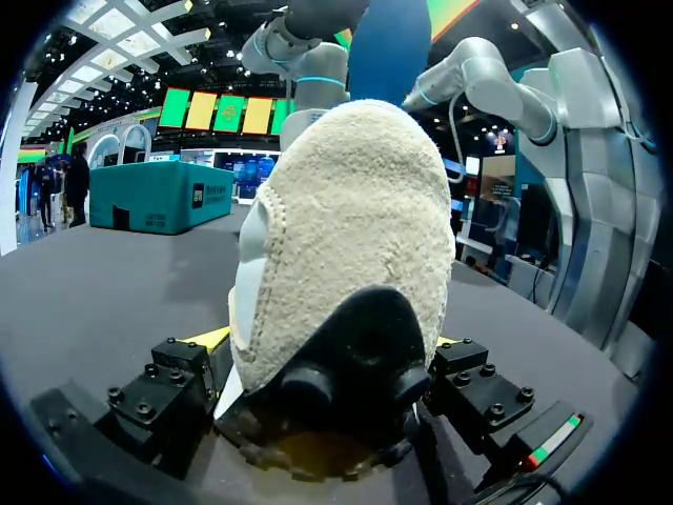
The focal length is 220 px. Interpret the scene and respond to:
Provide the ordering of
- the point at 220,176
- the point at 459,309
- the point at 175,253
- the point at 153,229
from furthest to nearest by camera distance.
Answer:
1. the point at 220,176
2. the point at 153,229
3. the point at 175,253
4. the point at 459,309

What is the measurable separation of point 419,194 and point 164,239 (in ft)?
1.328

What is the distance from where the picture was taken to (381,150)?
0.060 meters

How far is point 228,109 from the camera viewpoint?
462.4cm

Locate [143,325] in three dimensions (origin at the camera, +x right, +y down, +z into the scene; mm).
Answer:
(-133, 55, 113)

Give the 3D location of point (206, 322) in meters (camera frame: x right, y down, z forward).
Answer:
(-0.090, 0.053, 0.141)

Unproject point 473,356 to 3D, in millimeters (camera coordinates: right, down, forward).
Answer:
(57, 41, 66)

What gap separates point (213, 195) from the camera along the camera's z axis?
1.701 ft

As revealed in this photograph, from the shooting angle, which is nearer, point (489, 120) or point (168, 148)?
point (489, 120)

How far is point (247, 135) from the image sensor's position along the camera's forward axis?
4.980 metres

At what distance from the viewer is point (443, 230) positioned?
2.47 inches

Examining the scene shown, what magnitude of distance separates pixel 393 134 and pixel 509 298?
0.344 meters

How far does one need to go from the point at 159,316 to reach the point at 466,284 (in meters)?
0.386

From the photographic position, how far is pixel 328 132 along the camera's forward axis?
61 millimetres

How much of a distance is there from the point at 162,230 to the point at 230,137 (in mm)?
5844

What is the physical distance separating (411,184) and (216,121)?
642.3 cm

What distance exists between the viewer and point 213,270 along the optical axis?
23.4 centimetres

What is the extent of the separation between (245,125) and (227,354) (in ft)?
20.320

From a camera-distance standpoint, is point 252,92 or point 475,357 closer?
point 475,357

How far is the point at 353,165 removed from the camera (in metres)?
0.060

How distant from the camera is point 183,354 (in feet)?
0.211

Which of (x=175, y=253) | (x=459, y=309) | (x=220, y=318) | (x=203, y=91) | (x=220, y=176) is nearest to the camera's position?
(x=220, y=318)
